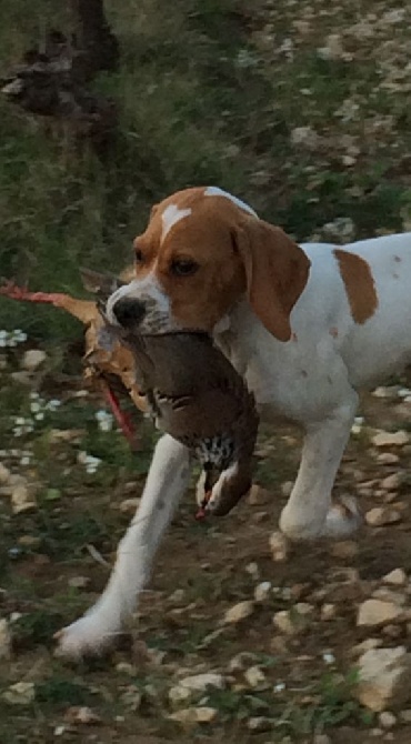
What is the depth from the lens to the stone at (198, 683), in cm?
299.0
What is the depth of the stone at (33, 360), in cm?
448.0
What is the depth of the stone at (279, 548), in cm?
351.2
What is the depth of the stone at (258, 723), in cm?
289.5
